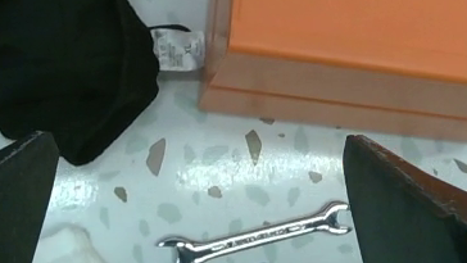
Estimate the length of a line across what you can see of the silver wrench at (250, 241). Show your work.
True span ~ 12.1 cm
Endpoints: (178, 257), (338, 223)
Span in the image = sqrt((338 - 178)**2 + (257 - 223)**2) = 164 px
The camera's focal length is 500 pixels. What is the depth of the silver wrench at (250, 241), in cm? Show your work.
Distance from the camera = focal length * true span / span in the image = 500 * 12.1 / 164 = 36.9 cm
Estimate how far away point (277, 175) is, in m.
0.380
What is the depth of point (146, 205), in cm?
35.7
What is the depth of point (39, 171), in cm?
13.3
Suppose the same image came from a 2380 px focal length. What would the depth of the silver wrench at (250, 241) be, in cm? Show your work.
Distance from the camera = focal length * true span / span in the image = 2380 * 12.1 / 164 = 175.6 cm
